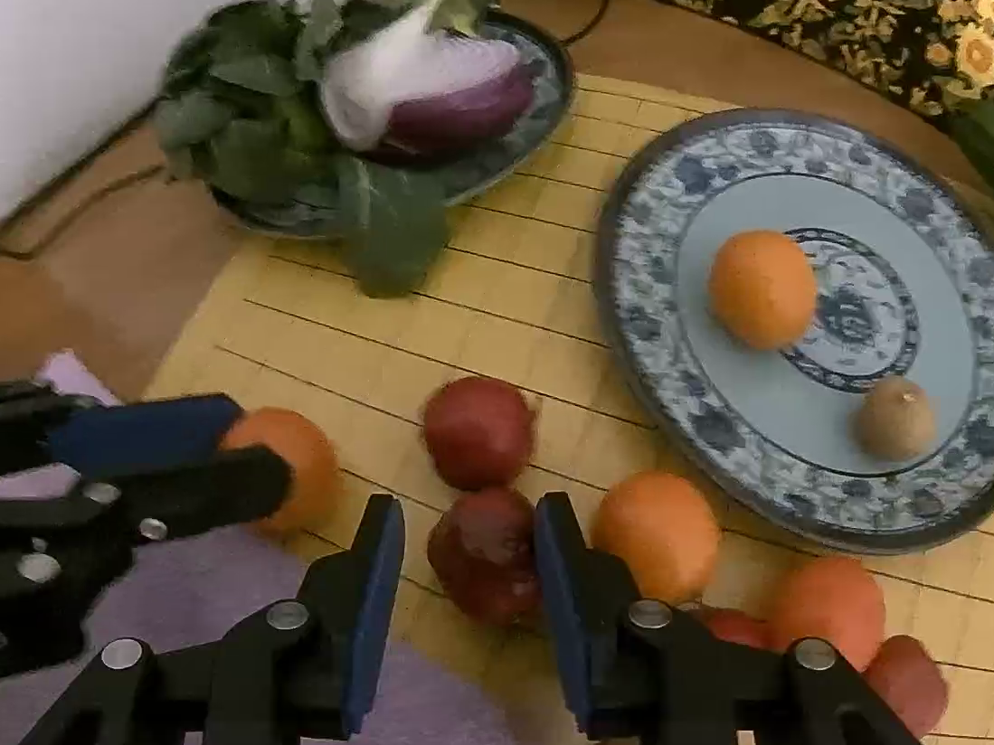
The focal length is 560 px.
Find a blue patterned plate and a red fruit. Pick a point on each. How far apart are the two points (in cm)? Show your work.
Blue patterned plate: pixel (914, 296), depth ≈ 15.5 cm
Red fruit: pixel (478, 430), depth ≈ 13.7 cm
Gap across the image ≈ 16.6 cm
Depth gap = 15.5 - 13.7 = 1.8 cm
Straight-line distance = sqrt(gap across the image^2 + depth gap^2) = sqrt(16.6^2 + 1.8^2) = 16.7 cm
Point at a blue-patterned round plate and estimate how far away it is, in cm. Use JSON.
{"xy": [312, 218], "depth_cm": 21.1}
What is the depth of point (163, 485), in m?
0.106
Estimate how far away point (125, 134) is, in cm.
31.8
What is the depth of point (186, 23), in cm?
27.8
